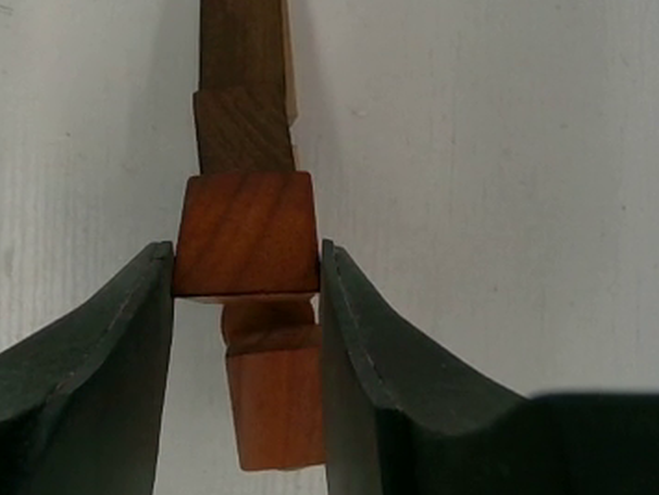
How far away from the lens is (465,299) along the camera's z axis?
0.309 m

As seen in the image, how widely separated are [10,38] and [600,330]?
0.898 ft

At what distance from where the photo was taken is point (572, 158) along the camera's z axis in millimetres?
312

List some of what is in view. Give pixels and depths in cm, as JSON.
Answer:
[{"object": "reddish cube", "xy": [247, 234], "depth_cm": 15.3}]

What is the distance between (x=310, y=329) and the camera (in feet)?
0.626

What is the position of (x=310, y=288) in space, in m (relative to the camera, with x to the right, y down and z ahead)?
(-0.004, 0.008, 0.143)

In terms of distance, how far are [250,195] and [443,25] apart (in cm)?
17.6

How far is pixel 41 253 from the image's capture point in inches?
11.26

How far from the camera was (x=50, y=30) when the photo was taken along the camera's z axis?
0.283 meters

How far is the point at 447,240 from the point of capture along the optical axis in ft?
1.006

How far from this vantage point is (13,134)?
11.13 inches

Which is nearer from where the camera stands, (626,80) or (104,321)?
(104,321)

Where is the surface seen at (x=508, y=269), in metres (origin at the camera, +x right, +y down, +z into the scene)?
(0.074, 0.009, 0.310)

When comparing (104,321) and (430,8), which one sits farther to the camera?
(430,8)

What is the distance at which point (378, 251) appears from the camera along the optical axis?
30.3cm

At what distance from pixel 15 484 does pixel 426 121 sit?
0.263 meters

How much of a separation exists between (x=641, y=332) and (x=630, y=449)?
0.309 meters

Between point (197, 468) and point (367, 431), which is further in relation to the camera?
point (197, 468)
